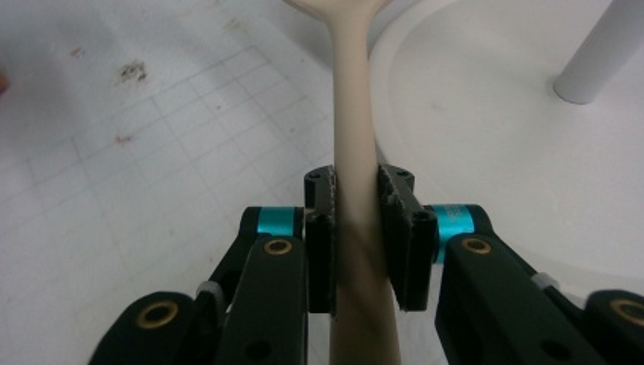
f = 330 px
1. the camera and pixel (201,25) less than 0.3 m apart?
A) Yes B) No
A)
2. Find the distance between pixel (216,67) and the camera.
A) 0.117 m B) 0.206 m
B)
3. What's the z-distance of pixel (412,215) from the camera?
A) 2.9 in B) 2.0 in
A)
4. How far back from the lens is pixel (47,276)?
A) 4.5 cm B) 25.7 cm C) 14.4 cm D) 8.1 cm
C)
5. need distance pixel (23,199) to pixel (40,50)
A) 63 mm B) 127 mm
B)
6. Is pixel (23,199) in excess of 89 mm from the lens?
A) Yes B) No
A)
